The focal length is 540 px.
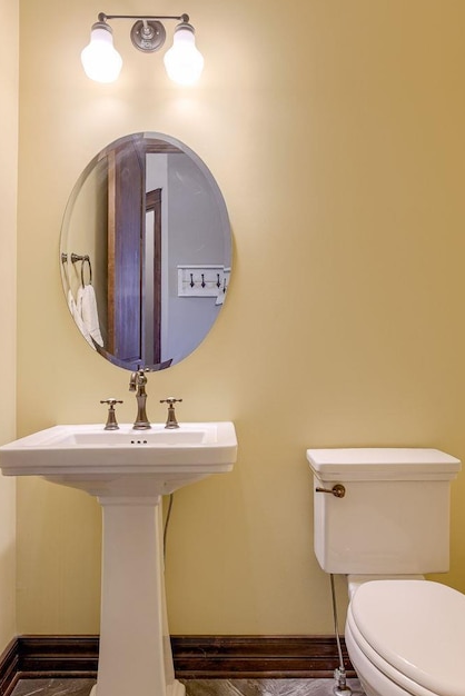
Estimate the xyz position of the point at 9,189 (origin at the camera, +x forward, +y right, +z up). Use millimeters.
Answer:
(1805, -738, 525)

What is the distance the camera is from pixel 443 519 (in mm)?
1646

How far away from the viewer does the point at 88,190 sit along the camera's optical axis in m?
1.87

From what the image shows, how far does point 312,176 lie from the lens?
1.86 metres

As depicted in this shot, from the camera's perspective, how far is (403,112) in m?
1.85

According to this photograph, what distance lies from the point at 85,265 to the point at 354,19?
1.25 metres

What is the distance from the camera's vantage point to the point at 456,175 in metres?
1.86

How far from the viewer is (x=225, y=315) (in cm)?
186

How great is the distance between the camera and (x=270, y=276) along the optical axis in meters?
1.86

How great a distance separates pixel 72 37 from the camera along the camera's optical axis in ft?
6.10

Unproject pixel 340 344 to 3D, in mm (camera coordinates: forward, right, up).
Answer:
(1861, 372, 14)

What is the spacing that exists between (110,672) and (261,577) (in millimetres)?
566

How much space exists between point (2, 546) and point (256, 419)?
91cm

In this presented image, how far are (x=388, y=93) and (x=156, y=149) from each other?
2.68 ft

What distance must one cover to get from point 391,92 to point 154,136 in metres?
0.82

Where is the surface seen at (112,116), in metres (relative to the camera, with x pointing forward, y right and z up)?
(1.86, -0.41, 0.79)

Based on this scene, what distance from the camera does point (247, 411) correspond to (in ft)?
6.12

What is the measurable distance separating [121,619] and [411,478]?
93 centimetres
